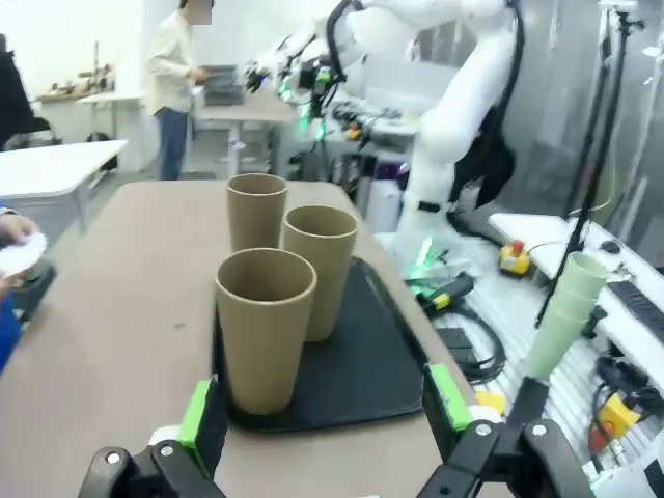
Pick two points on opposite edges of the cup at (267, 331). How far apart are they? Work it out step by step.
Physical size ≈ 7.5 cm
Endpoints: (220, 322), (304, 339)
Apparent size = √((304 − 220)² + (339 − 322)²) = 86 px
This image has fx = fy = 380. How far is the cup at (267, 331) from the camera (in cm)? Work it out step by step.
Depth = focal length × physical size / apparent size = 380 × 7.5 / 86 = 33.1 cm
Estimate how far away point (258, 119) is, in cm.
193.0
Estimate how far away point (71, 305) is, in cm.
46.2
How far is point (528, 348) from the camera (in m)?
0.720
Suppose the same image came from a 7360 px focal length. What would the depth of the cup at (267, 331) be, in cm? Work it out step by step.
Depth = focal length × physical size / apparent size = 7360 × 7.5 / 86 = 641.9 cm
